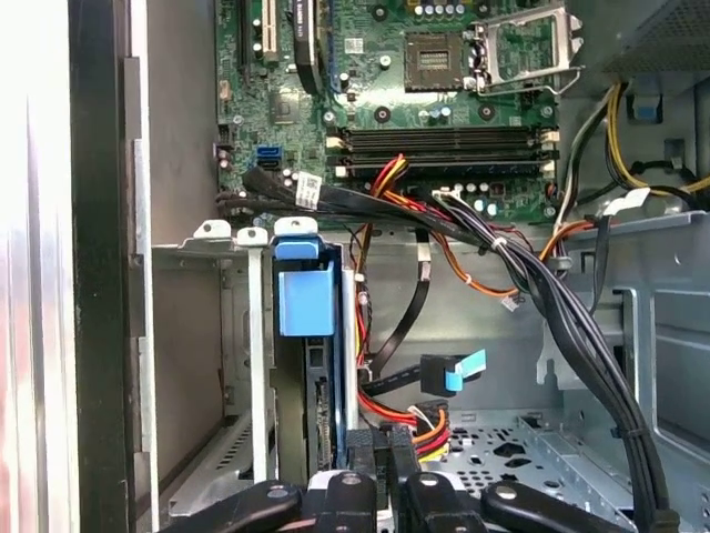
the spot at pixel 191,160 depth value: 0.274 meters
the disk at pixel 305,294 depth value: 0.178 meters
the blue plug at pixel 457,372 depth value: 0.215 meters
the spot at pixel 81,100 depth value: 0.162 meters
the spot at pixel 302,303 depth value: 0.177 meters
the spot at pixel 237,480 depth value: 0.211 meters
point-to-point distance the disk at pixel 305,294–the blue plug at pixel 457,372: 0.089 meters
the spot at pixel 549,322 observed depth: 0.222 meters
